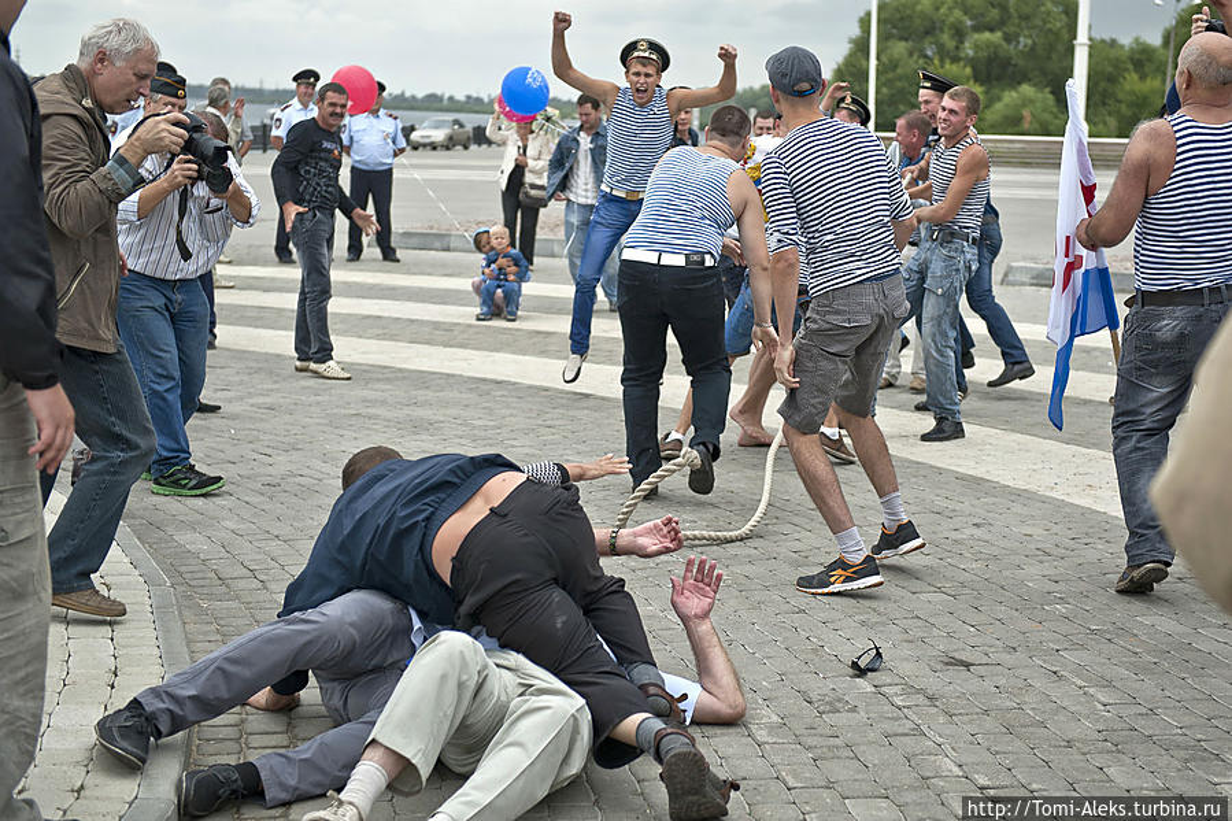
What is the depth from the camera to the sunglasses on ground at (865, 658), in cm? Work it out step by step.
Opposite edges: (854, 673), (881, 648)
Actual span across the line of sight ≈ 12.4 cm
Span in pixels = √((881 - 854)² + (673 - 648)²) = 37 px
Focal length ≈ 1390 px
Distance = focal length · actual span / span in pixels = 1390 · 12.4 / 37 = 465.8 cm
